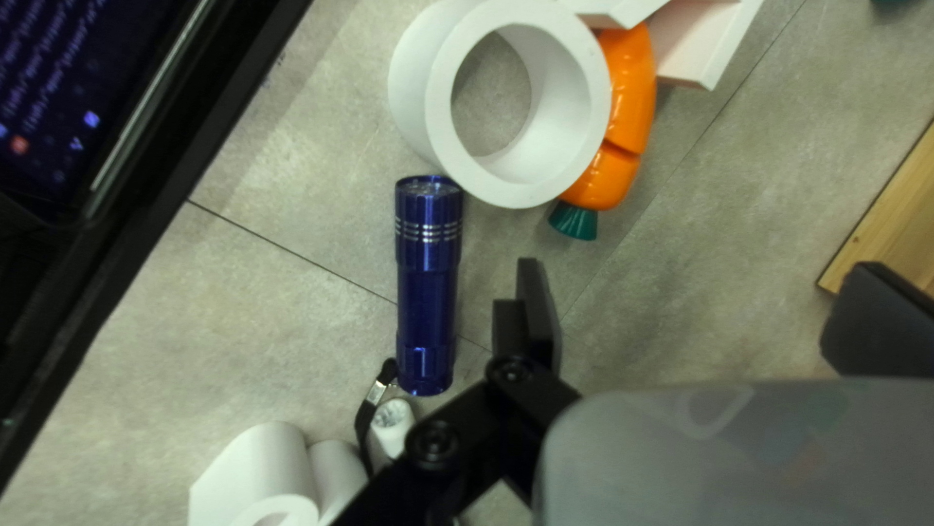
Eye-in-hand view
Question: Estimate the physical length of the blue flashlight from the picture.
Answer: around 3.5 inches

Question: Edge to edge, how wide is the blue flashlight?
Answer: around 0.9 inches

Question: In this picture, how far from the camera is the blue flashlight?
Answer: around 7.7 inches

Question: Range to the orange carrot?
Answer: around 7.3 inches

